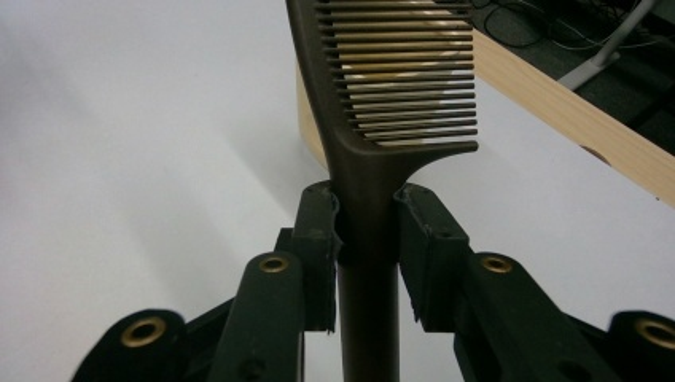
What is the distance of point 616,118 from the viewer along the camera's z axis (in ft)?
4.128

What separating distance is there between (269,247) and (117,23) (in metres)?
0.313

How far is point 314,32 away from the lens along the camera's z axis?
92mm

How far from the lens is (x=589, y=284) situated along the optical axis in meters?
0.243

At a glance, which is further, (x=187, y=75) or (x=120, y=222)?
(x=187, y=75)

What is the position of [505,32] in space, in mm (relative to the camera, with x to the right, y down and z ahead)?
(742, -695, 1514)

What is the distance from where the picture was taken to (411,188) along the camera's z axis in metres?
0.099

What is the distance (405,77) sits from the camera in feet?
0.312

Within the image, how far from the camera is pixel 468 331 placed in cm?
6.9

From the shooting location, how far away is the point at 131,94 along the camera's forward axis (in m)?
0.314

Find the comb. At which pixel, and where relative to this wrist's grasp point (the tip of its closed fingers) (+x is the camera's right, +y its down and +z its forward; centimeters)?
(374, 159), offset (0.1, -1.5, -1.9)

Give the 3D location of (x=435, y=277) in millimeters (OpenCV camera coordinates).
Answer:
(21, 19, 75)

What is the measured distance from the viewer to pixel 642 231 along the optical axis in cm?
26.7

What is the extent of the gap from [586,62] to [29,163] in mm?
1740

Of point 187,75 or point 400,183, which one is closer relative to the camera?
point 400,183

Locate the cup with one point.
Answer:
(314, 126)

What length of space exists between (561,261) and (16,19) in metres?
0.557

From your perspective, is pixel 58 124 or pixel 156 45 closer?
pixel 58 124

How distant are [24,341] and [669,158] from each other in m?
0.546
